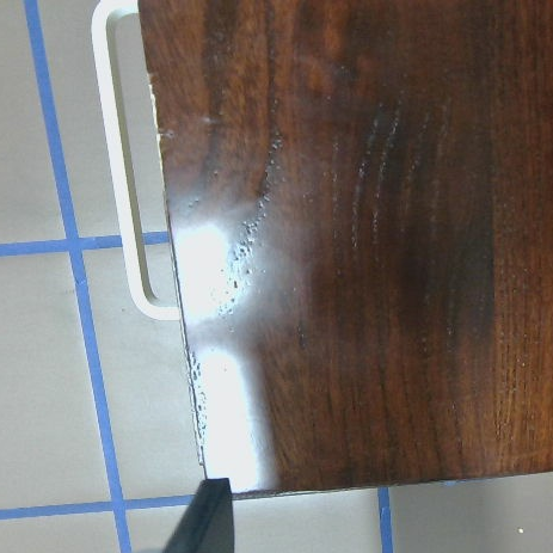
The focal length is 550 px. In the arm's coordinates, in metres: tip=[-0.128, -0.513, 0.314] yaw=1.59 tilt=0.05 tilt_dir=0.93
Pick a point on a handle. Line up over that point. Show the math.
Handle: at (121, 155)
Going straight down, the gripper lands at: (373, 377)
Offset right in the picture ≈ -0.127 m
Offset up in the picture ≈ 0.110 m
Picture right, in the arm's axes = (cos(yaw), sin(yaw)) = (cos(1.59), sin(1.59)) = (-0.019, 1.000)
Picture up, in the arm's axes = (-sin(yaw), cos(yaw)) = (-1.000, -0.019)
Move = offset right × picture right + offset up × picture up = -0.127 × (-0.019, 1.000) + 0.110 × (-1.000, -0.019) = (-0.108, -0.129) m
Target = tip + move = (-0.128, -0.513) + (-0.108, -0.129) = (-0.236, -0.642) m
Distance to move = √((-0.108)² + (-0.129)²) = 0.168 m
Lined up before the move (within 0.02 m)? 0.168 ≥ 0.02, so no
